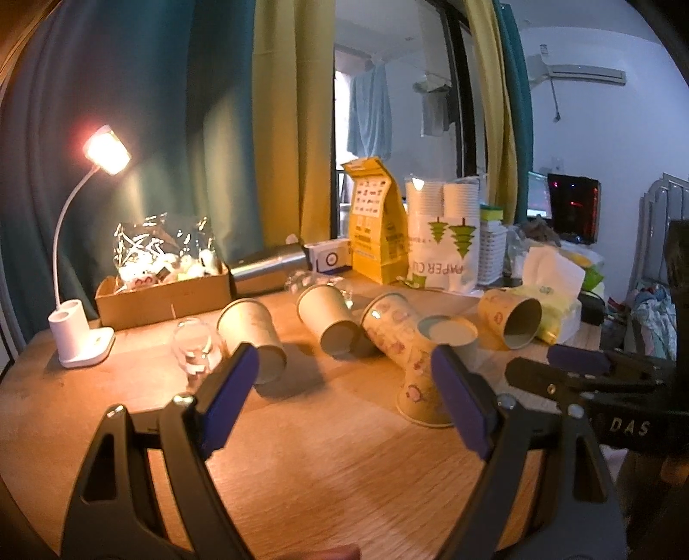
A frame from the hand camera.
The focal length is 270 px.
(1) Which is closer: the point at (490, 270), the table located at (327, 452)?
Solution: The table located at (327, 452)
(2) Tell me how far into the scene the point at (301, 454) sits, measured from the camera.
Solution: Approx. 175 millimeters
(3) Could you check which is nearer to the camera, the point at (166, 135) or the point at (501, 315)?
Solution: The point at (501, 315)
